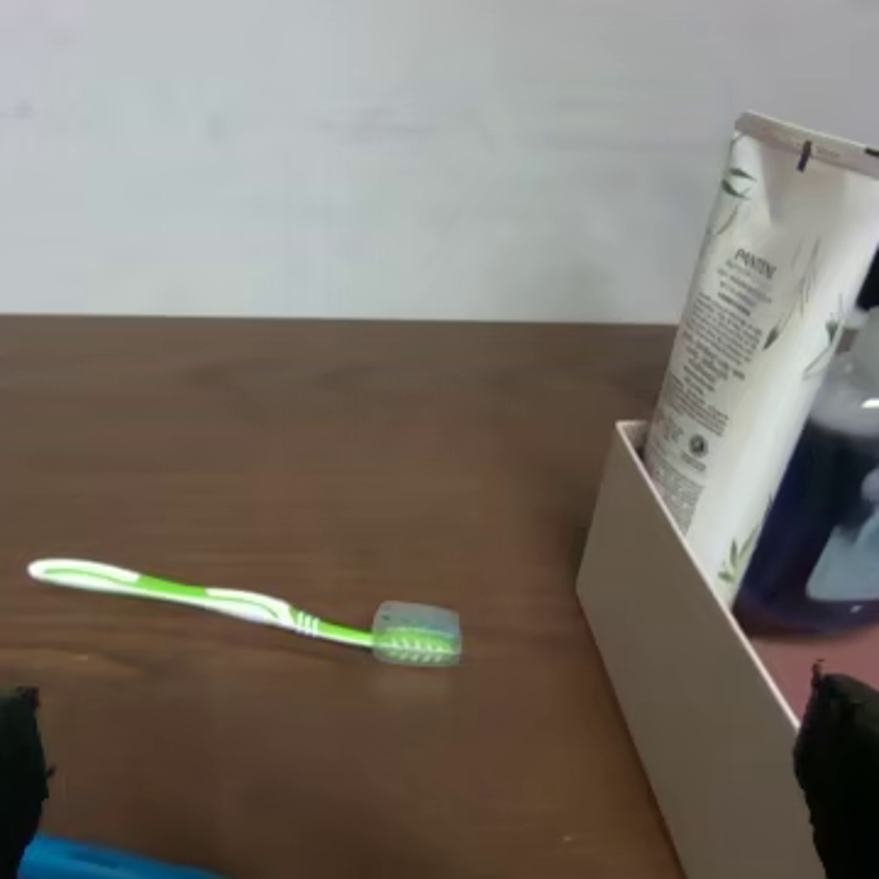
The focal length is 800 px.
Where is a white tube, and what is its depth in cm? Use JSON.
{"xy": [809, 186], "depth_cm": 23.6}
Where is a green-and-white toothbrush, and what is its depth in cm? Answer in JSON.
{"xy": [413, 638], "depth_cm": 31.9}
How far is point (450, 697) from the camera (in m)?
0.312
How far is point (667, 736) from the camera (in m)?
0.266
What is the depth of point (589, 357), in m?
0.594
